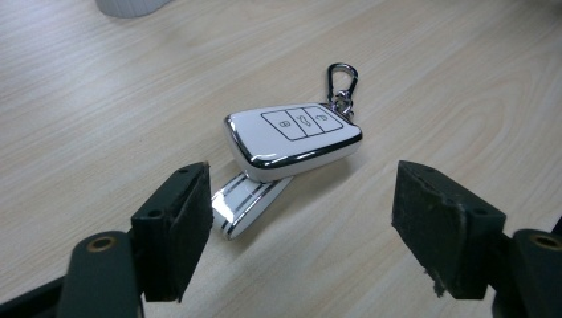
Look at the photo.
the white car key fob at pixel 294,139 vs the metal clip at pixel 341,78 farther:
the metal clip
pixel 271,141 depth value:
13.4 centimeters
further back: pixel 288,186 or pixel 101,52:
pixel 101,52
